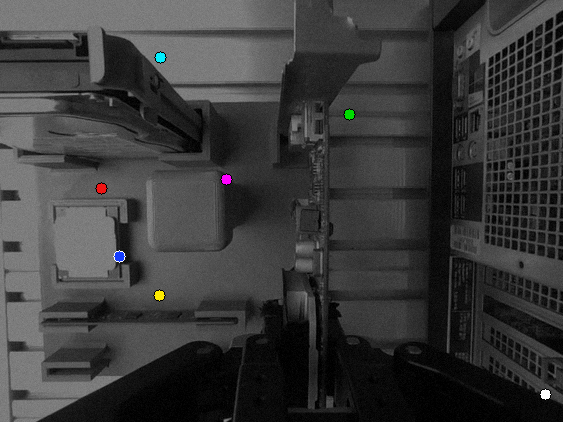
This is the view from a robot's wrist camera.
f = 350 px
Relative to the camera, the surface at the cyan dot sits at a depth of 0.26 metres.
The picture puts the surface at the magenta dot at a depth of 0.13 metres.
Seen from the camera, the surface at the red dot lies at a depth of 0.26 metres.
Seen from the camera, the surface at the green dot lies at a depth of 0.26 metres.
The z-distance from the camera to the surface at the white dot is 0.17 metres.
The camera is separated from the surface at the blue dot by 0.25 metres.
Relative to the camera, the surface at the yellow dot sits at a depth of 0.26 metres.
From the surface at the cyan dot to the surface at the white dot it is 0.32 metres.
